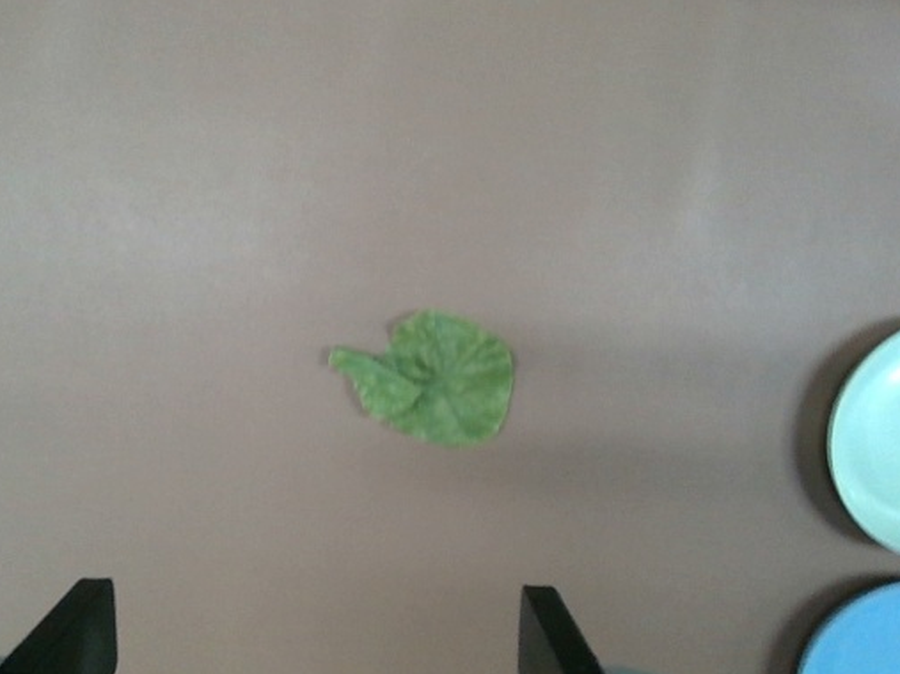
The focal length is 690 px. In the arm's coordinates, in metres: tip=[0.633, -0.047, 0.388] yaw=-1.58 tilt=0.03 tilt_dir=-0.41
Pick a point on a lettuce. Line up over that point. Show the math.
Lettuce: at (432, 380)
Where the gripper would land: (344, 407)
Offset right in the image ≈ 0.071 m
Offset up in the image ≈ 0.021 m
Image right, in the arm's axes = (cos(yaw), sin(yaw)) = (cos(-1.58), sin(-1.58)) = (-0.009, -1.000)
Image up, in the arm's axes = (-sin(yaw), cos(yaw)) = (1.000, -0.009)
Move = offset right × image right + offset up × image up = 0.071 × (-0.009, -1.000) + 0.021 × (1.000, -0.009) = (0.020, -0.071) m
Goal = tip + move = (0.633, -0.047) + (0.020, -0.071) = (0.653, -0.118) m
Distance to move = √(0.020² + (-0.071)²) = 0.074 m
Lined up already (within 0.02 m)? 0.074 ≥ 0.02, so no
